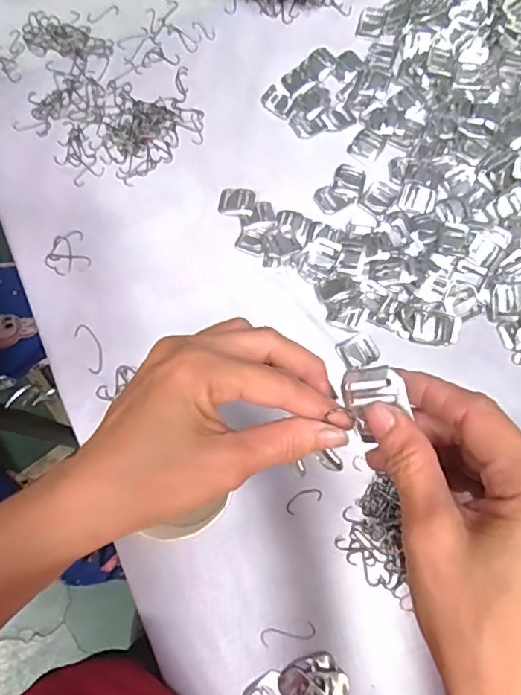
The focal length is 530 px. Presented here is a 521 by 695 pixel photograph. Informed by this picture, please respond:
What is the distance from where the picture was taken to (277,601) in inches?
17.26

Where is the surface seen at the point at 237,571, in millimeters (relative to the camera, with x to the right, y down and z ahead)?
(-19, 186, 440)

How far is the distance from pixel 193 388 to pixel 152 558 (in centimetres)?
27.4

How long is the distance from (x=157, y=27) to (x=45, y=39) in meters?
0.12

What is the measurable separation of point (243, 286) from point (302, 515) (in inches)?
8.51

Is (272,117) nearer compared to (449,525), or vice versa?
(449,525)

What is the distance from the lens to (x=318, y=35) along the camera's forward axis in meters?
0.59

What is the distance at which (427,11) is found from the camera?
585 mm

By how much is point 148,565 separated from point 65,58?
1.754ft

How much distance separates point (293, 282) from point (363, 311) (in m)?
0.07

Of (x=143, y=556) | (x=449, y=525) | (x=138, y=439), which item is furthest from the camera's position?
(x=143, y=556)

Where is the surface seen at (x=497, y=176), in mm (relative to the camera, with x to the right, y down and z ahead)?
(237, -171, 530)

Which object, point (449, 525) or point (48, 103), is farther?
point (48, 103)

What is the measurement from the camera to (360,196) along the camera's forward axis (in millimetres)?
534

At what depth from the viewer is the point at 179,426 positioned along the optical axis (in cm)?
20.7

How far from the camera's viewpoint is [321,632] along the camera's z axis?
1.413 ft

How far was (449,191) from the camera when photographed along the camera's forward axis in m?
0.53

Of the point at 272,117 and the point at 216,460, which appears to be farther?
the point at 272,117

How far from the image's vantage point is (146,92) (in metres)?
0.57

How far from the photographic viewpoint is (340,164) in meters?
0.55

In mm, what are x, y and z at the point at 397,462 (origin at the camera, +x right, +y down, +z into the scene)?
(53, 45, 206)

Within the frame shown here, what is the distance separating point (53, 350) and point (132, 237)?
0.434 ft

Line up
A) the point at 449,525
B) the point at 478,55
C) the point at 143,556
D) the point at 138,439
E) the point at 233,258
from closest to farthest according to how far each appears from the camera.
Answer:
the point at 449,525 → the point at 138,439 → the point at 143,556 → the point at 233,258 → the point at 478,55
